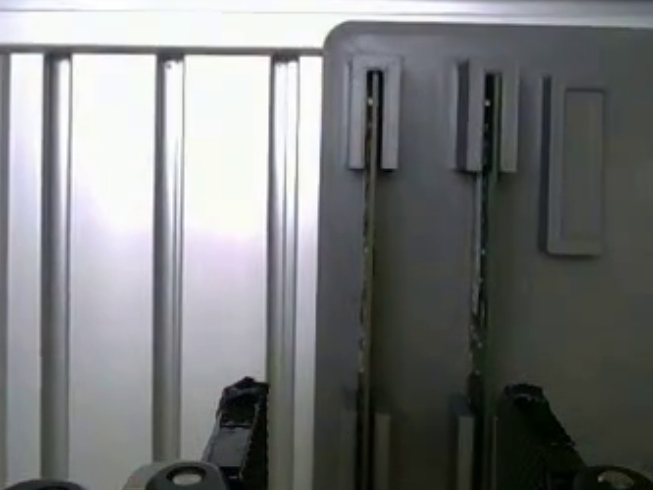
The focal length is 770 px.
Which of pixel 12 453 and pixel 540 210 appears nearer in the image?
pixel 540 210

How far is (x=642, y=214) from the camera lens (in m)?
0.255

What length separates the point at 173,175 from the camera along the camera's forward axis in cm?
26.9

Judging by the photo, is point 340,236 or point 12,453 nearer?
point 340,236

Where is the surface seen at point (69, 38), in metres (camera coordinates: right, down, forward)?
(-0.089, -0.072, 0.261)

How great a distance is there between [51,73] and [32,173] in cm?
3.6

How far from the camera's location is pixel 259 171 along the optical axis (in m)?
0.267

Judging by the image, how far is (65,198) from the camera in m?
0.270

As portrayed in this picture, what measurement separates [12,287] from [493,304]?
0.165m

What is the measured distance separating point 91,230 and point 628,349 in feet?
0.612

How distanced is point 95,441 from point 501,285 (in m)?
0.150

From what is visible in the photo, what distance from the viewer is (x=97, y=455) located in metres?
0.275

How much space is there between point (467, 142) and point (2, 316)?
6.73 inches

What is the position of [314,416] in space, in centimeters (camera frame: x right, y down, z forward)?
(-0.4, 5.7, 26.2)

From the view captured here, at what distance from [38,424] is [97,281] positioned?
2.14 inches

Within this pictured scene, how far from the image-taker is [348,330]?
254 mm

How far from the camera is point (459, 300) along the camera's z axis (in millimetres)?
257

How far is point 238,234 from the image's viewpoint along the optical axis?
26.9cm

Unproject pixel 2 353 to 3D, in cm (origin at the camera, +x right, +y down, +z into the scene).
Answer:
(-11.4, 3.8, 27.3)

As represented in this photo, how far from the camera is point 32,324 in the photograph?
0.271m
